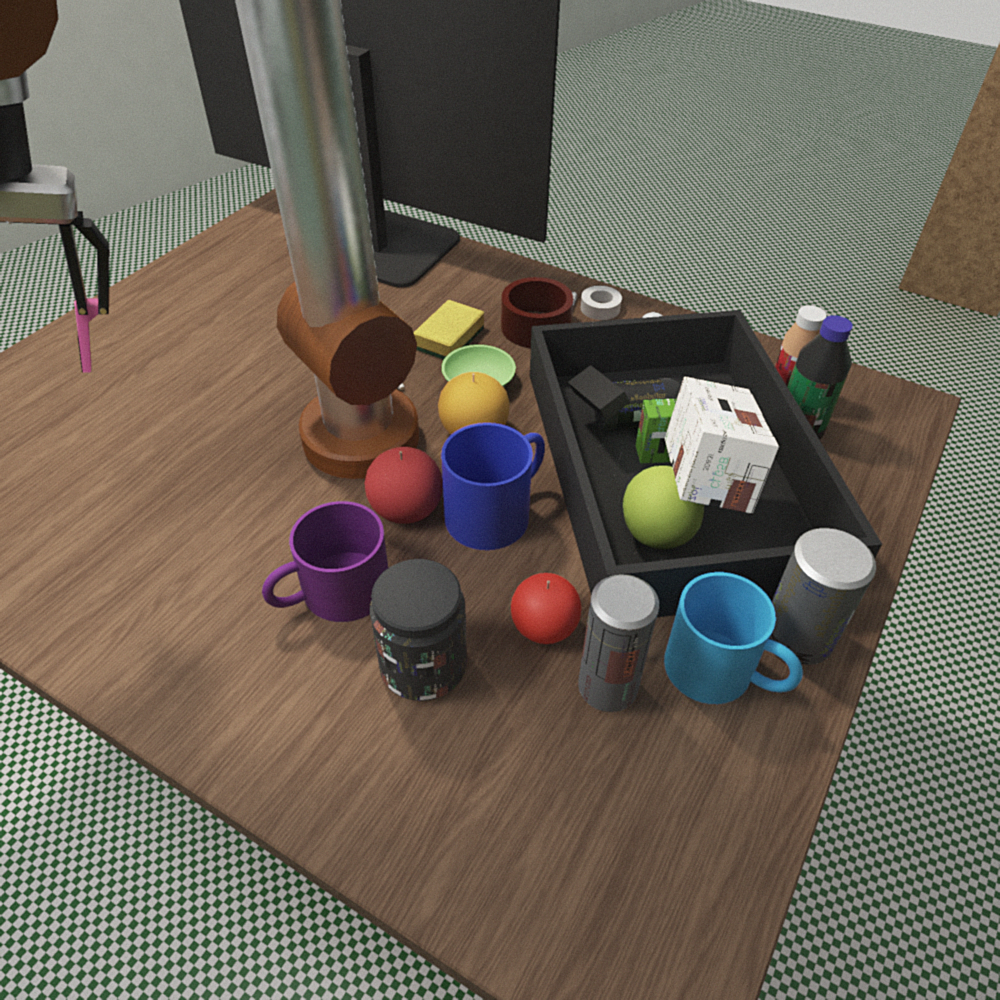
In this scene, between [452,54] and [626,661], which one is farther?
[452,54]

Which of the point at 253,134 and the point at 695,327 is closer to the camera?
the point at 695,327

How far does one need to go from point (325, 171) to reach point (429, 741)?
0.487m

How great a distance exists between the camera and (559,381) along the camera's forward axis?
1.047 metres

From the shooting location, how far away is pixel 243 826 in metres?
0.667

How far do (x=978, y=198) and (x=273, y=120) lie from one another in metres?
2.367

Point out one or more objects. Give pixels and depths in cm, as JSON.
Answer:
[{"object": "mug", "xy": [333, 548], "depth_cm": 84.3}]

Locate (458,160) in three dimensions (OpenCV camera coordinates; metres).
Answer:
(-0.054, -0.444, 1.101)

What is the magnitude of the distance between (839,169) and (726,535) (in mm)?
2898

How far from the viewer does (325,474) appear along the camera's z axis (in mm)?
935

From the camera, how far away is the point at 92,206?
9.413ft

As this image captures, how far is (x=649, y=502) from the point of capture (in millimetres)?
810

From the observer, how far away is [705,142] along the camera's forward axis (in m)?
3.382

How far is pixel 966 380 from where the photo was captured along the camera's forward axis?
235.5 centimetres

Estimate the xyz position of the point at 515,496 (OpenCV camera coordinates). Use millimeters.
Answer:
(15, -3, 819)

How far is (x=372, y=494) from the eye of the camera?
2.781 ft

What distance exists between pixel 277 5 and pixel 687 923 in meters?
0.731
